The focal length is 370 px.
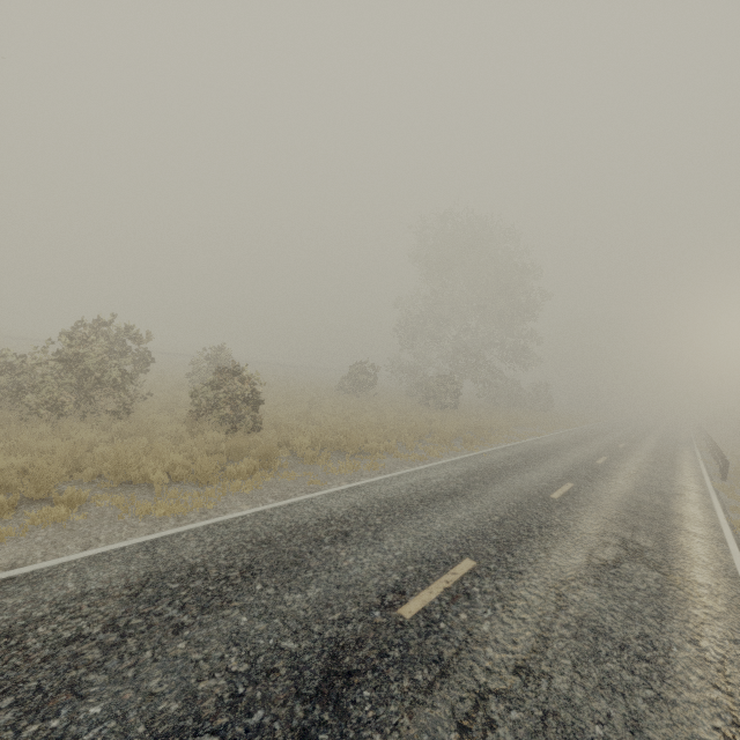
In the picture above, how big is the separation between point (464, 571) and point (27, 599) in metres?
5.44

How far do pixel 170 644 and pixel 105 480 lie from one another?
18.2 ft

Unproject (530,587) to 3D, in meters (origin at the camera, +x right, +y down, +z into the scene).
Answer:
(2.37, 3.23, 5.48)

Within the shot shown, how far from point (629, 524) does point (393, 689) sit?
26.6 ft

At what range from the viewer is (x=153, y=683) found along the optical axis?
3182mm

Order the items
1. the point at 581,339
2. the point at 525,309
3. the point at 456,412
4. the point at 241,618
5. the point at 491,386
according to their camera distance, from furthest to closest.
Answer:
the point at 581,339, the point at 491,386, the point at 525,309, the point at 456,412, the point at 241,618

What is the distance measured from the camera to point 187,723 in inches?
114

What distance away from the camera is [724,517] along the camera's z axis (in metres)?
10.9

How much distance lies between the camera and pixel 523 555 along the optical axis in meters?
6.45

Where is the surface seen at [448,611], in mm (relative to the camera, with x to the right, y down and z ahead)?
(987, 3049, 4680)

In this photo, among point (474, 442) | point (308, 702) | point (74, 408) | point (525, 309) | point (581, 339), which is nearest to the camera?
point (308, 702)

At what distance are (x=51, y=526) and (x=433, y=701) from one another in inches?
240

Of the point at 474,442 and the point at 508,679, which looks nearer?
the point at 508,679

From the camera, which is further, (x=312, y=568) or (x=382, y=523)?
(x=382, y=523)

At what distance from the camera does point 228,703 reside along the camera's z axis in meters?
3.10

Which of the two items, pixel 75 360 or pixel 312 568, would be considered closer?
pixel 312 568

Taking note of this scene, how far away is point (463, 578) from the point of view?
5.46m

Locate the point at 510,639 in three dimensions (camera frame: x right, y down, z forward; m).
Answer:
(1.65, 3.16, 4.34)

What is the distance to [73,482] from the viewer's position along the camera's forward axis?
295 inches

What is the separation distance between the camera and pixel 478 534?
703 cm

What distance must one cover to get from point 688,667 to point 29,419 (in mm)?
15974

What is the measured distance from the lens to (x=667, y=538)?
8.39 m
